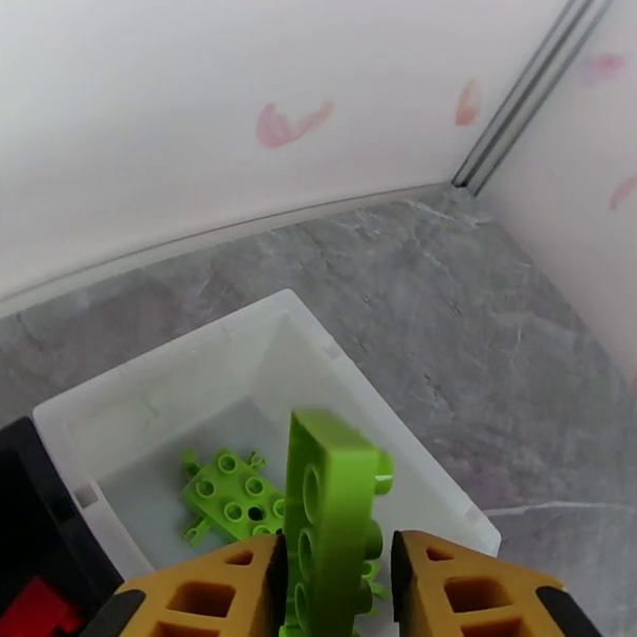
**If the robot picked up the greens seen at (234, 498), would it need to carry it left or right to reach the green brick seen at (332, 491)?
1: right
2: left**
1

**If the gripper has to avoid the green brick seen at (332, 491), which way should it move vertically in the image, up or down?
1: up
2: down**
2

**Would you say the greens seen at (234, 498) is farther from the viewer than the green brick seen at (332, 491), or closer to the viewer?
1: farther
2: closer**
1

